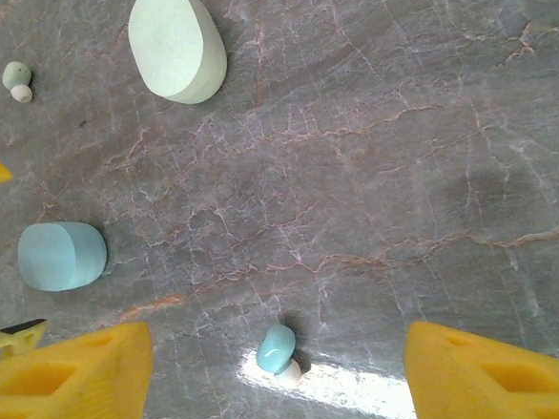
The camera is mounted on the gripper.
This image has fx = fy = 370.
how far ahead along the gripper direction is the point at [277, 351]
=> 4.6 cm.
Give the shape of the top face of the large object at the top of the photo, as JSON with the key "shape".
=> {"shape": "oval"}
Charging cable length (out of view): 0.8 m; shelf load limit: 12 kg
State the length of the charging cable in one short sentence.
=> The charging cable is 0.8 m long.
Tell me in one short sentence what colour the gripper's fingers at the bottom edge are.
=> The gripper's fingers are yellow.
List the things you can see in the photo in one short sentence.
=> There are two larger rounded objects, two small earbud-like objects and yellow gripper parts on a grey veined surface.
